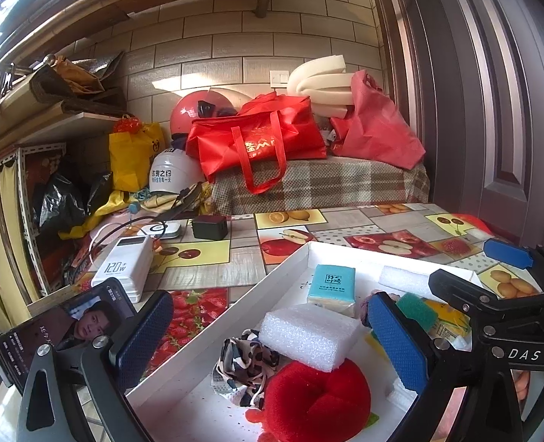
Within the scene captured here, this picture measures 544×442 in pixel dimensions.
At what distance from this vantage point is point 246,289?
0.968 feet

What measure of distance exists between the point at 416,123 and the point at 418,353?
0.952 meters

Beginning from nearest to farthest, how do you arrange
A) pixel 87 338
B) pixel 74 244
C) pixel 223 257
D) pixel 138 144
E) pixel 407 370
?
1. pixel 407 370
2. pixel 87 338
3. pixel 223 257
4. pixel 138 144
5. pixel 74 244

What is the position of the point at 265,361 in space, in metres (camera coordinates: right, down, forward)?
(-0.004, 0.090, 0.133)

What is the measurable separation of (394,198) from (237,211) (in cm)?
50.8

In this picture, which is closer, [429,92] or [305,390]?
[305,390]

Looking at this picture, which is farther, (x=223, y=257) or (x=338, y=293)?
(x=223, y=257)

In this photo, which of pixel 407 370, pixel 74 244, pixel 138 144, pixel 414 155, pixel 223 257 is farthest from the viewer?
pixel 74 244

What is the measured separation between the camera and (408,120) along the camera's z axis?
30.46 inches

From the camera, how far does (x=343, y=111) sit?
0.760 metres

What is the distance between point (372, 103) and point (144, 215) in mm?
823

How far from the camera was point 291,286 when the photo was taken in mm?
288

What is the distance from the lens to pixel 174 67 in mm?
827

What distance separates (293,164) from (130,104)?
82.4cm

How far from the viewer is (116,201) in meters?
0.693

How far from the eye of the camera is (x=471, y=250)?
338mm

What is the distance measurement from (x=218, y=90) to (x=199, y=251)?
0.689 meters

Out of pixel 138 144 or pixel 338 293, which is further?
pixel 138 144

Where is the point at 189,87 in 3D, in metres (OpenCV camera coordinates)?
(-0.361, -0.591, 0.868)

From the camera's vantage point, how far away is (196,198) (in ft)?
2.421

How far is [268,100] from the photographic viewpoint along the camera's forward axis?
68.9 cm

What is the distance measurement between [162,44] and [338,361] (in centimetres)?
125.2

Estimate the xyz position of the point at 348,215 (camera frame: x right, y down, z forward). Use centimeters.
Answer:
(18.4, -1.3, 54.6)
